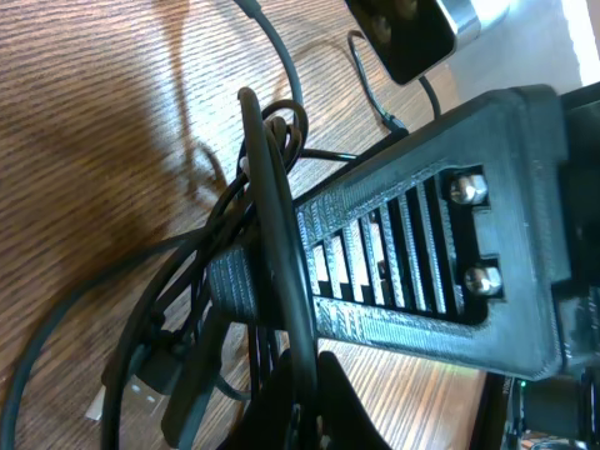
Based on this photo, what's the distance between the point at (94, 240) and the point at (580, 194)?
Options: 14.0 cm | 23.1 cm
14.0 cm
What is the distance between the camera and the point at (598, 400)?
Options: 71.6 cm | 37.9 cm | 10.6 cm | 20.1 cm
37.9 cm
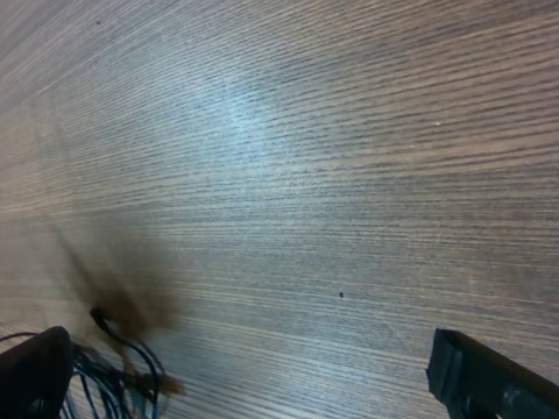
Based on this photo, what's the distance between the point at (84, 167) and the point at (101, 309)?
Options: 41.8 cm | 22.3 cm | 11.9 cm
11.9 cm
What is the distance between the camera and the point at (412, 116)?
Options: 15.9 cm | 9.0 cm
15.9 cm
